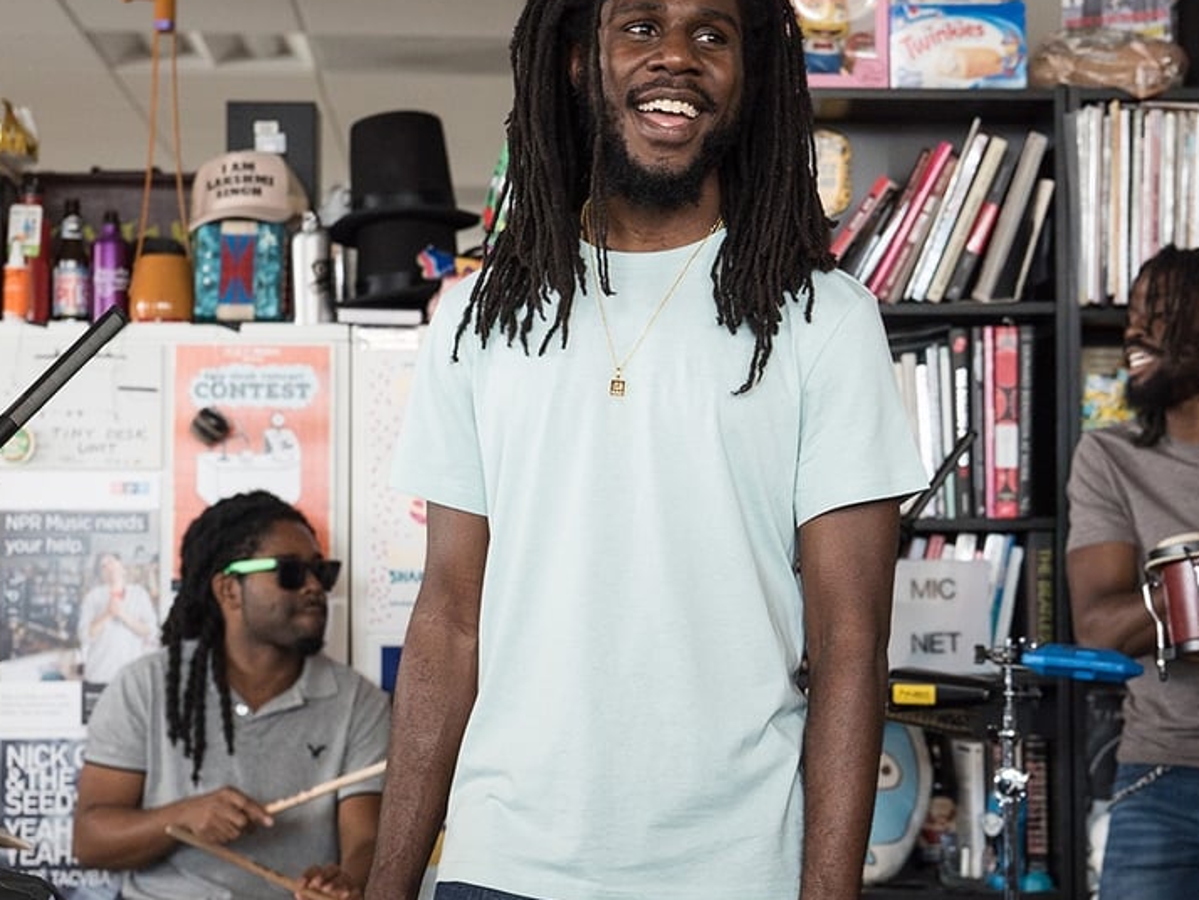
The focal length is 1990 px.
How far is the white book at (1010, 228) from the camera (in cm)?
395.3
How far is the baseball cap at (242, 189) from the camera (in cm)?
412.5
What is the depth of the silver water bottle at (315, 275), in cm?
413.3
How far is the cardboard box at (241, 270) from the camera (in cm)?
412.1
